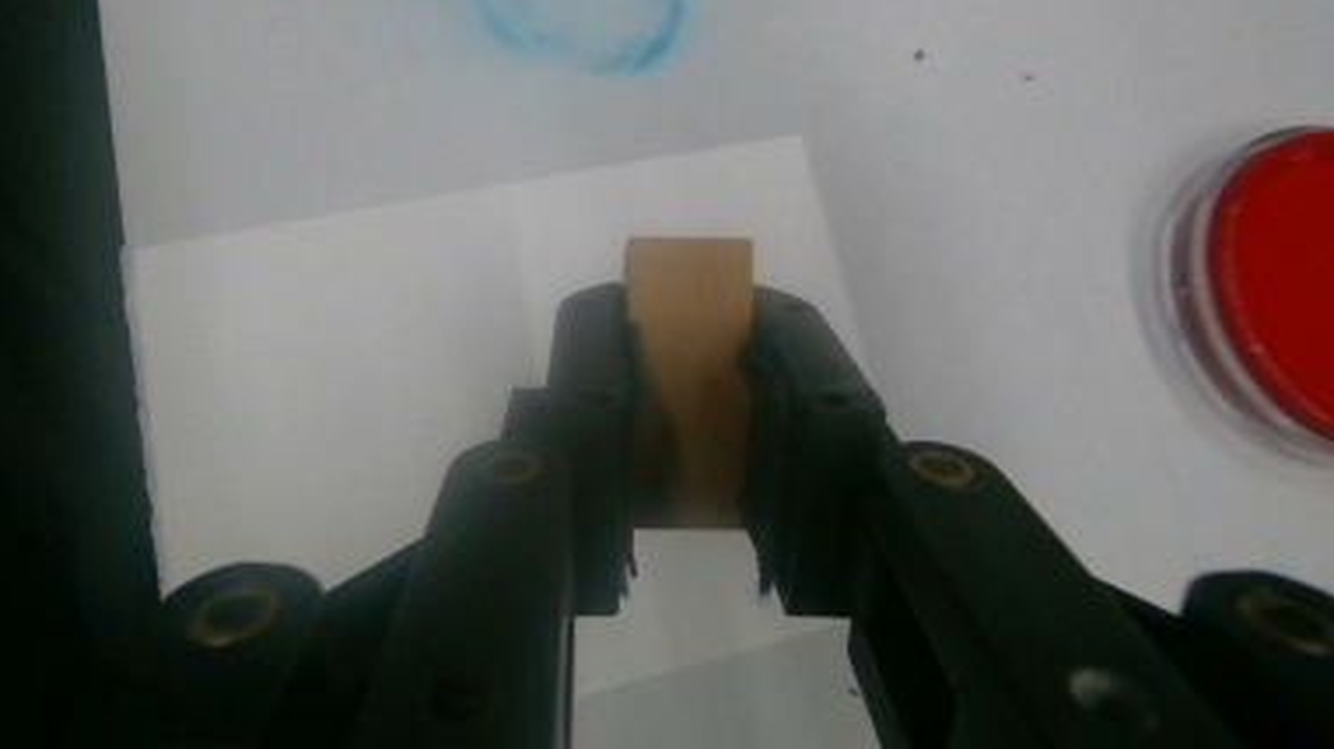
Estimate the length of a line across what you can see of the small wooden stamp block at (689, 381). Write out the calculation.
Physical span ≈ 3.6 cm
Opposite edges: (689, 239), (689, 526)
Apparent span = 526 - 239 = 287 px
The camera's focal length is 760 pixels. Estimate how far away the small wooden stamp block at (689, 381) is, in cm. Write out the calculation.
Depth = focal length * physical span / apparent span = 760 * 3.6 / 287 = 9.5 cm
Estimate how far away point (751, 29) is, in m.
0.182
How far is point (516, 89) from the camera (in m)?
0.171
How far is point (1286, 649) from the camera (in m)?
0.055
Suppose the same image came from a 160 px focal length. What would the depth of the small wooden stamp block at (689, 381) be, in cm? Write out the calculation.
Depth = focal length * physical span / apparent span = 160 * 3.6 / 287 = 2.0 cm
